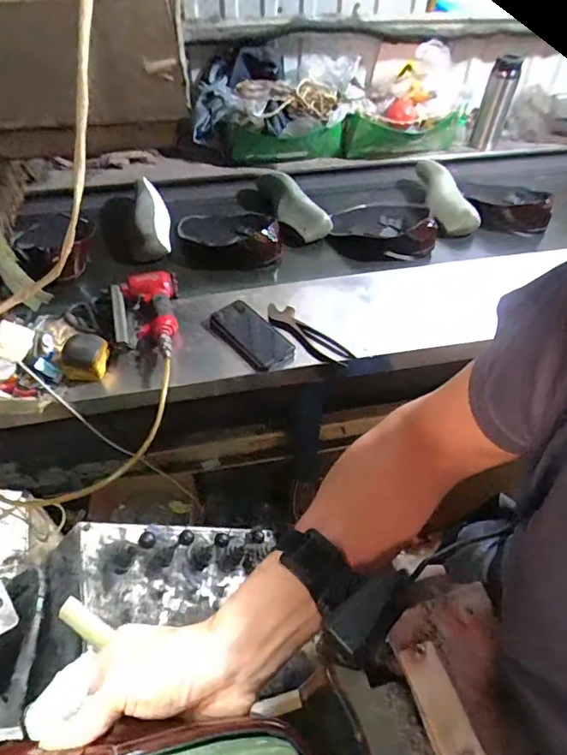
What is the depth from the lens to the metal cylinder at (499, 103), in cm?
131.7
